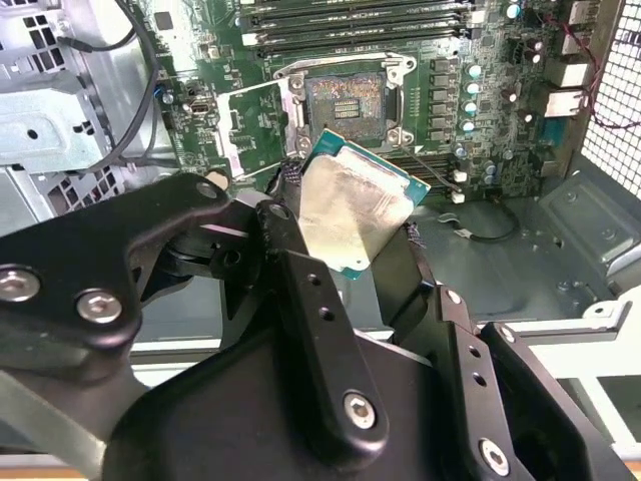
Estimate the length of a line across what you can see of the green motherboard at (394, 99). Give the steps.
True span ≈ 29.1 cm
Endpoints: (159, 99), (567, 99)
Span in the image = 567 − 159 = 408 px
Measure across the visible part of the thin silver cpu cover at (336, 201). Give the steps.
True span ≈ 4.0 cm
Endpoints: (302, 182), (393, 234)
Span in the image = √((393 − 302)² + (234 − 182)²) = 105 px
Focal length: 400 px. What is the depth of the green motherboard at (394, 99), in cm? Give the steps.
Depth = focal length × true span ÷ span in the image = 400 × 29.1 ÷ 408 = 28.5 cm
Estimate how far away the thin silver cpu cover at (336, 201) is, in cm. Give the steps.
Depth = focal length × true span ÷ span in the image = 400 × 4.0 ÷ 105 = 15.2 cm
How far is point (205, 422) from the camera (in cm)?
5.6
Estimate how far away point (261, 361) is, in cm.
7.0
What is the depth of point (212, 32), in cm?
27.4
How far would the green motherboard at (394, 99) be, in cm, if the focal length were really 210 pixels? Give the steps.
Depth = focal length × true span ÷ span in the image = 210 × 29.1 ÷ 408 = 15.0 cm
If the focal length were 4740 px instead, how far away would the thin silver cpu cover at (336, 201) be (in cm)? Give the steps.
Depth = focal length × true span ÷ span in the image = 4740 × 4.0 ÷ 105 = 180.6 cm
